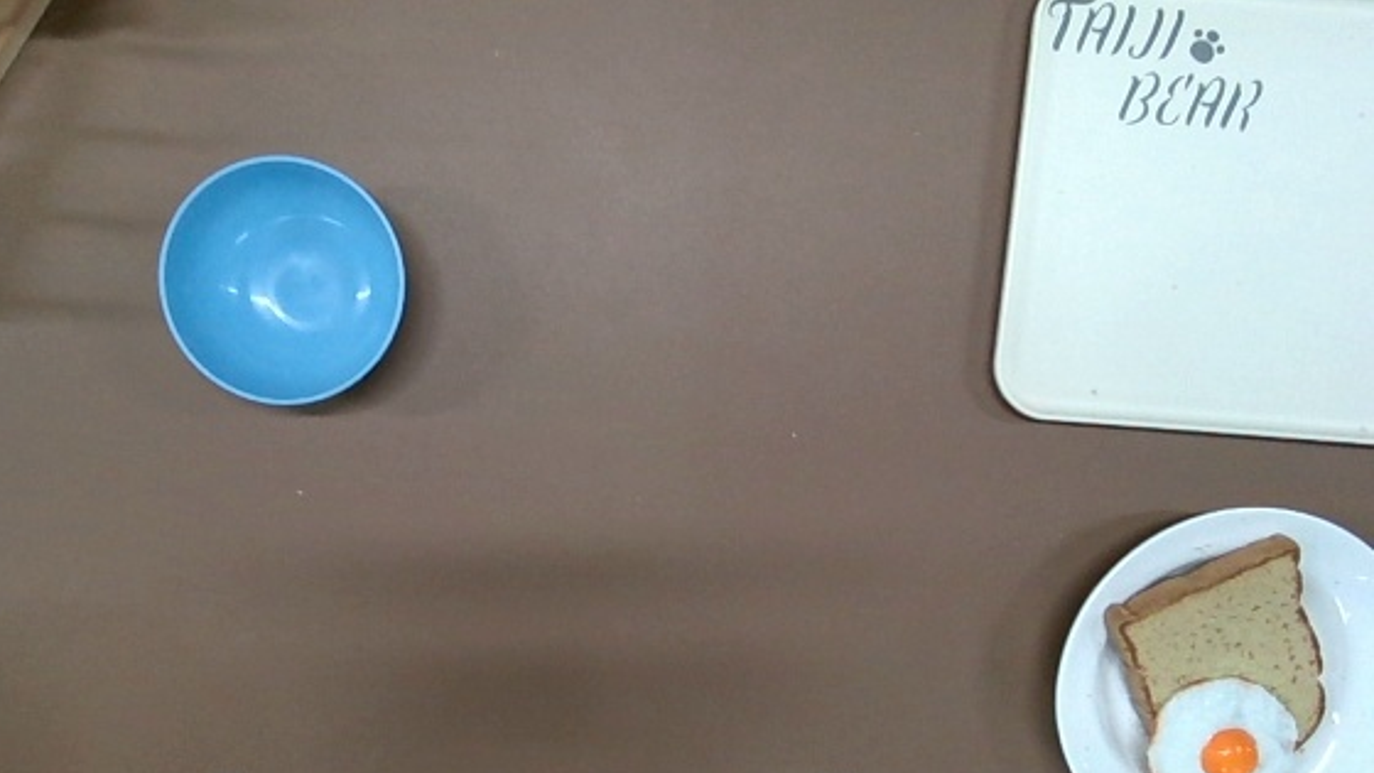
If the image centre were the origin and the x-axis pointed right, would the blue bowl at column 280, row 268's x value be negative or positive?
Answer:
Negative
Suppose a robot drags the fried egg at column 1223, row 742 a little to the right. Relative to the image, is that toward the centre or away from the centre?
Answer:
Away from the centre
